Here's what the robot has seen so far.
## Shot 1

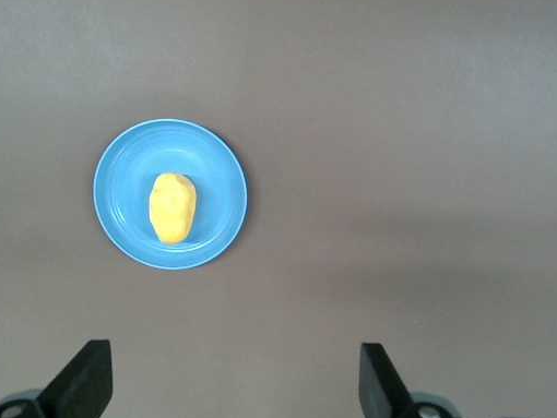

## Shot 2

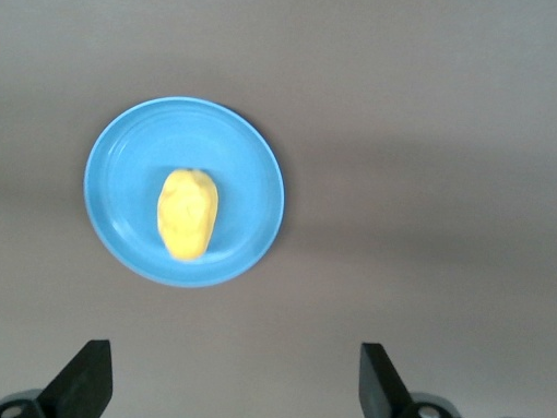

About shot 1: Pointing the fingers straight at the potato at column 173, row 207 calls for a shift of 4.0 inches to the left and 0.3 inches up.
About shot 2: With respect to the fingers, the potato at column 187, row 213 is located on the left.
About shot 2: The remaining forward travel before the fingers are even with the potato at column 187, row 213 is 9.1 inches.
